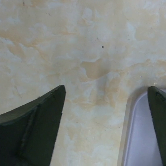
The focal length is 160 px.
- the tray at 136,141 lateral side: right
